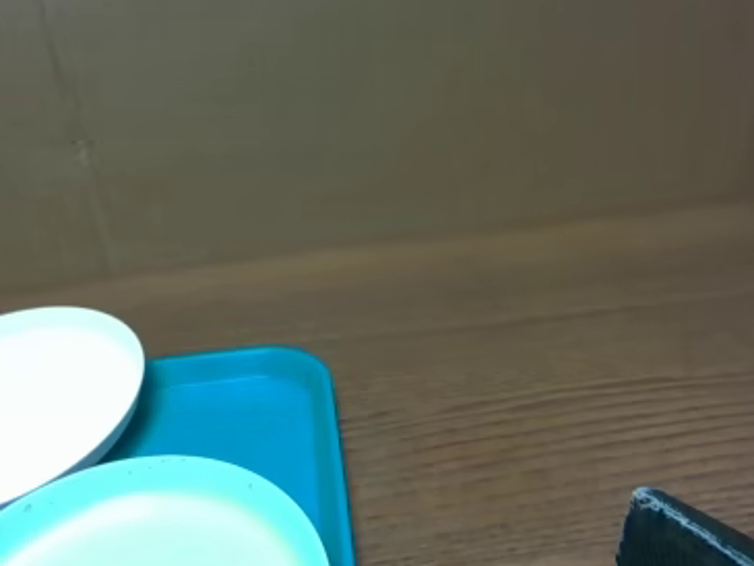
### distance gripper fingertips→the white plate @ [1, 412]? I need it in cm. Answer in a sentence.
From the fingertips, the distance to the white plate @ [1, 412] comes to 39.3 cm.

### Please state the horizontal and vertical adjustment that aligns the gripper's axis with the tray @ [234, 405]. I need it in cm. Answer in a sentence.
The sideways and vertical offset from the gripper's axis to the tray @ [234, 405] is 4.1 cm left and 17.8 cm down.

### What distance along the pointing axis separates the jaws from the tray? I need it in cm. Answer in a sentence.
The fingertips would draw level with the tray after a forward move of 28.0 cm.

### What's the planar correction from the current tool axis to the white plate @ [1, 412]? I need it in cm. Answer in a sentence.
In the end effector's frame, pointing the fingers straight at the white plate @ [1, 412] calls for a shift of 19.4 cm left and 18.8 cm down.

